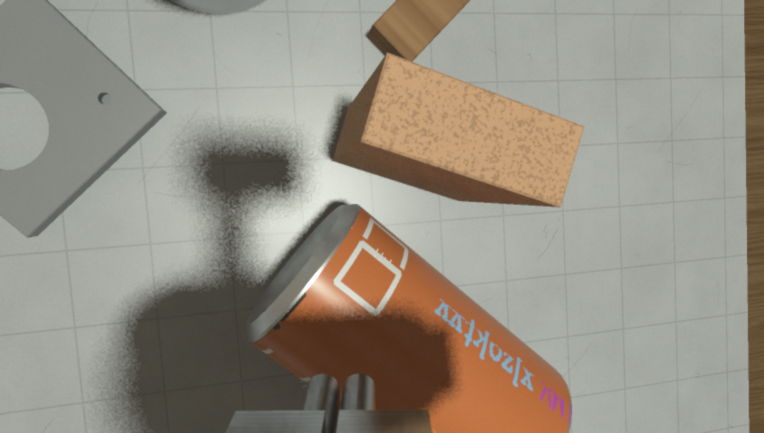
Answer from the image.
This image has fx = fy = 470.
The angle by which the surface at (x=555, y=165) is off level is 0°.
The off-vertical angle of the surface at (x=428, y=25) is 90°.
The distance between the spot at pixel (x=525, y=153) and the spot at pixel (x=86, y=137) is 16.9 centimeters.
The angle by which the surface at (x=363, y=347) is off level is 9°.
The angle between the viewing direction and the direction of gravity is 12°.
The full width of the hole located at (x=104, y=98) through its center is 0.5 centimeters.
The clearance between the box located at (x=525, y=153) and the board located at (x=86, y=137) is 7.3 centimeters.
